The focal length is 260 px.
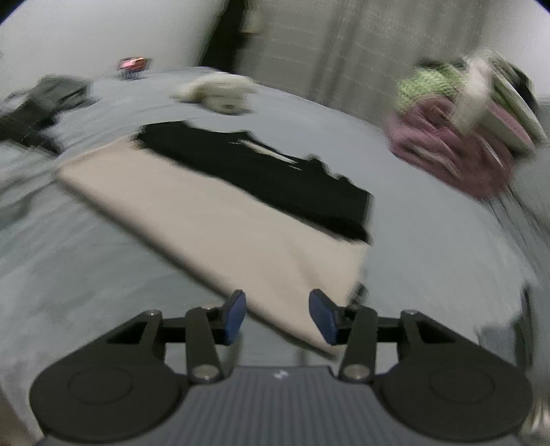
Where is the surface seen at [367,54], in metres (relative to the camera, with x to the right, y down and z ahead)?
(0.829, -1.720, 1.874)

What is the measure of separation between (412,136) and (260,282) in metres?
0.87

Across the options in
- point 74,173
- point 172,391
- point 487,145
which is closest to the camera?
point 172,391

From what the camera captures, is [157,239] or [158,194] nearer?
[157,239]

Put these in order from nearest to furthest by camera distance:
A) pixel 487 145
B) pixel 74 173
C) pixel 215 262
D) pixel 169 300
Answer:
pixel 169 300, pixel 215 262, pixel 74 173, pixel 487 145

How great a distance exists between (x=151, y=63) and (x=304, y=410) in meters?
2.39

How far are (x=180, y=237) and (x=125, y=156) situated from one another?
21.0 centimetres

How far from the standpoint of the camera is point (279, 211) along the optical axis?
0.31m

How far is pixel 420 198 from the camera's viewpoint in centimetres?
54.0

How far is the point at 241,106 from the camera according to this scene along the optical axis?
684 millimetres

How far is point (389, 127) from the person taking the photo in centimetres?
114.9

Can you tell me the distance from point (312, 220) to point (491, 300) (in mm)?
316

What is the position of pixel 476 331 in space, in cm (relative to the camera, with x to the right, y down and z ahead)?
(23.6, 11.6, 22.4)

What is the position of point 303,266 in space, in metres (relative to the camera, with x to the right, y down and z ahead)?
(0.022, 0.030, 0.242)

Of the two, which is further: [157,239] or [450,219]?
[450,219]

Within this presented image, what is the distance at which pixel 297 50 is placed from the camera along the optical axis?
6.790 ft

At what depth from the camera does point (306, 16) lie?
1837 millimetres

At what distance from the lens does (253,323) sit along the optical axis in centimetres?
18.9

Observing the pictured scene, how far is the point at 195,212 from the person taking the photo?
0.865 feet

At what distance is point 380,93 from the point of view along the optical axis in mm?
2043

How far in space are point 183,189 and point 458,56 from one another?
8.909 ft

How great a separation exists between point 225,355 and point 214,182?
0.751ft

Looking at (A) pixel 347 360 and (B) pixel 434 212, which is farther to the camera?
(B) pixel 434 212
